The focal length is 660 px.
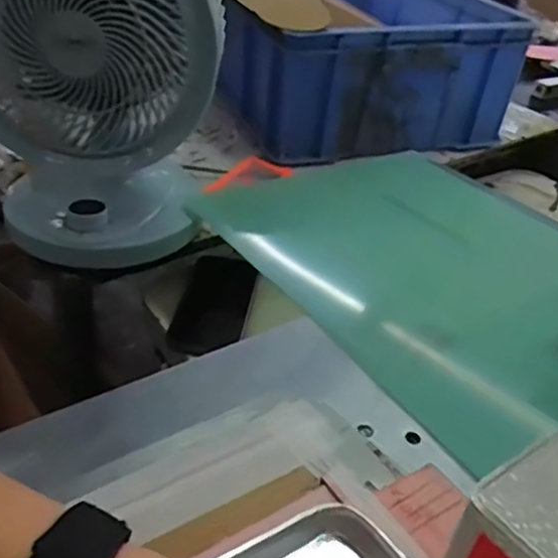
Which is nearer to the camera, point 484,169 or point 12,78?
point 12,78

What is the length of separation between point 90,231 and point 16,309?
0.947ft

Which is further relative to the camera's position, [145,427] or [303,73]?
[303,73]

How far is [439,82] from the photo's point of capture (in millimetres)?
809

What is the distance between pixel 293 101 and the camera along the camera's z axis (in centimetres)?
76.7

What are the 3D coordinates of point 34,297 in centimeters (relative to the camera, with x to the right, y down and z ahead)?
(-39.7, 3.1, 104.9)

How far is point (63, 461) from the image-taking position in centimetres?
36.6

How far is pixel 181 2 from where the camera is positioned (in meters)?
0.480

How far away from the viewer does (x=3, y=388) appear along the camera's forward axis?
85.6 centimetres

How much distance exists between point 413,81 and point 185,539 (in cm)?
62.0

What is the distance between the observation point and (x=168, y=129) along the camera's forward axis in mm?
537

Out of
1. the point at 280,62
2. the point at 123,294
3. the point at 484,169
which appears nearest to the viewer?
the point at 280,62

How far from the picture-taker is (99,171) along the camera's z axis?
0.581 meters

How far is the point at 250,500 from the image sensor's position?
370mm

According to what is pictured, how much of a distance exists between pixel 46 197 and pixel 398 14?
2.450 feet

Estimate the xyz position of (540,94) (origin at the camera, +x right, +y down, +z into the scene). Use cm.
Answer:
(44.9, -31.9, 115.3)

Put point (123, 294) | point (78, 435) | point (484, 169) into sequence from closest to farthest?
1. point (78, 435)
2. point (123, 294)
3. point (484, 169)

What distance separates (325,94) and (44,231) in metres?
0.362

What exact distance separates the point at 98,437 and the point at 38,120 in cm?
35.2

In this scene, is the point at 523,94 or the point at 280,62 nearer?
the point at 280,62

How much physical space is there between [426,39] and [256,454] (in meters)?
0.560

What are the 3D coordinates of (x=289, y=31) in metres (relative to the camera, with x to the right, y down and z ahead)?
(0.011, -0.269, 0.708)

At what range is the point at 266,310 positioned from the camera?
66.6 cm
